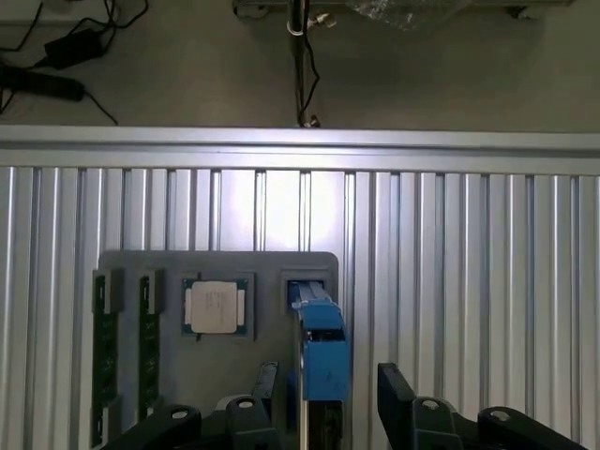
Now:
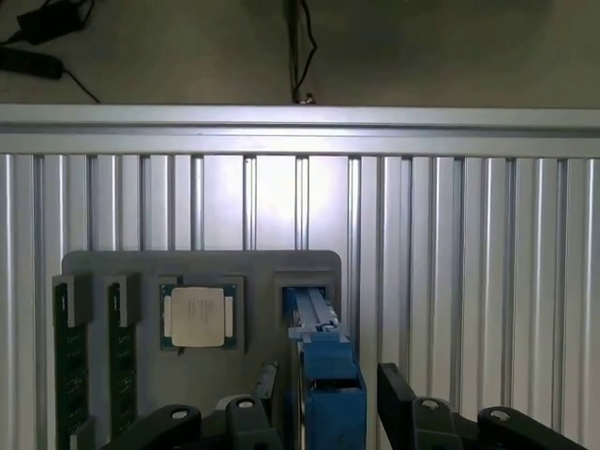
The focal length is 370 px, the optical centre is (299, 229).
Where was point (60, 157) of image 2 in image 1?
[100, 170]
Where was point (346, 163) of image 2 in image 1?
[343, 178]
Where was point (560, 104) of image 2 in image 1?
[554, 127]
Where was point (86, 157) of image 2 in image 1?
[122, 171]
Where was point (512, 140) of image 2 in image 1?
[486, 159]
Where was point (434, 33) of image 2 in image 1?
[433, 60]
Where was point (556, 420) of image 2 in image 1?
[529, 406]
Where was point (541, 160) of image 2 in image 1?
[511, 176]
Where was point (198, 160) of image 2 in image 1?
[216, 174]
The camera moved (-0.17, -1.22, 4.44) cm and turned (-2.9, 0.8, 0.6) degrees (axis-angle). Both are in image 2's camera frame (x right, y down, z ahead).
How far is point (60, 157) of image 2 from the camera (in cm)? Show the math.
Match in image 1: (100, 170)
Lens distortion: small
Corrected for the turn = (100, 170) rotated by (2.9, -0.8, -0.6) degrees = (91, 152)
Disparity in x = 91 - 60 = 31 px
Pixels from centre = 91 - 299 = -208 px
Depth = (focal length · move right - pixels from centre · move ahead) / disparity = (370 · (-0.17) - (-208) · 4.44) / 31 = (-62.9 - (-923.52)) / 31 = 860.62 / 31 = 27.8 cm
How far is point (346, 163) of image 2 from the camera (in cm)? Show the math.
Match in image 1: (343, 178)
Lens distortion: small
Corrected for the turn = (343, 178) rotated by (2.9, -0.8, -0.6) degrees = (337, 158)
Disparity in x = 337 - 346 = -9 px, too small to triangulate
Depth by eye ≈ 27.9 cm
